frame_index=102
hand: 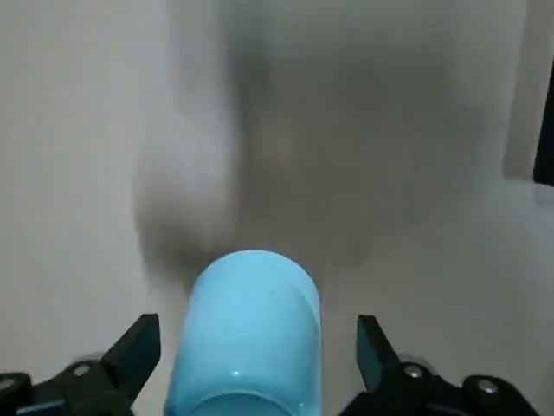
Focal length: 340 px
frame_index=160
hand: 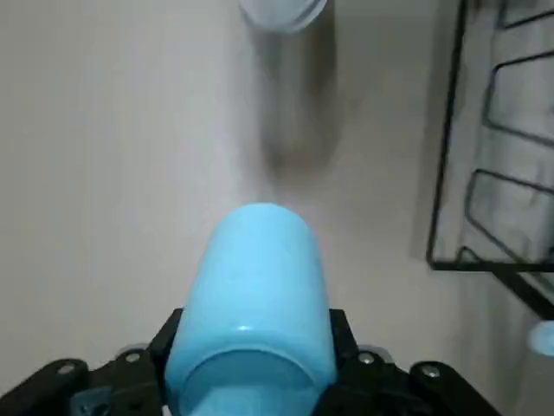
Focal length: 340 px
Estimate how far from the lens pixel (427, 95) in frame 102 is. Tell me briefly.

Maybe 0.16 metres.

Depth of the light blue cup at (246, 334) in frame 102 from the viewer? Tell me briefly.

Looks like 0.13 metres.

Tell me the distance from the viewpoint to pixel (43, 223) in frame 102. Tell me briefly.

Somewhere near 0.18 metres.

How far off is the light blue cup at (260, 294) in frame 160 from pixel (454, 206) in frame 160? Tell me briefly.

My estimate is 0.25 metres.

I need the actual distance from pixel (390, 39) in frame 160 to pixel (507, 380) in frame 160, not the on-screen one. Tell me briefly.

About 0.37 metres apart.

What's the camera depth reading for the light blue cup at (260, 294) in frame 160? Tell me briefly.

About 0.11 metres.

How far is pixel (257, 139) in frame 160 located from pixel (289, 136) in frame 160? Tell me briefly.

About 0.03 metres, straight-line.

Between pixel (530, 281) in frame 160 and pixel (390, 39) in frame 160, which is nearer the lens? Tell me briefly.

Pixel (390, 39) in frame 160 is the nearer one.

